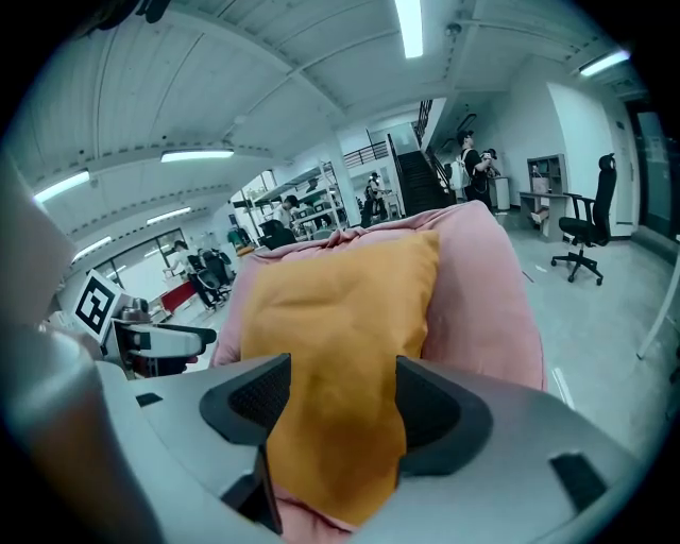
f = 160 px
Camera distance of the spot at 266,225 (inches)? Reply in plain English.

The photo places the spot at 266,225 at a depth of 64.5 inches.

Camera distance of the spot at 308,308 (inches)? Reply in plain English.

The photo places the spot at 308,308 at a depth of 8.8 inches.

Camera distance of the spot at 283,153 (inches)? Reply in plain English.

The photo places the spot at 283,153 at a depth of 118.7 inches.

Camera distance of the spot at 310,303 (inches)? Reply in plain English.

The photo places the spot at 310,303 at a depth of 8.9 inches.

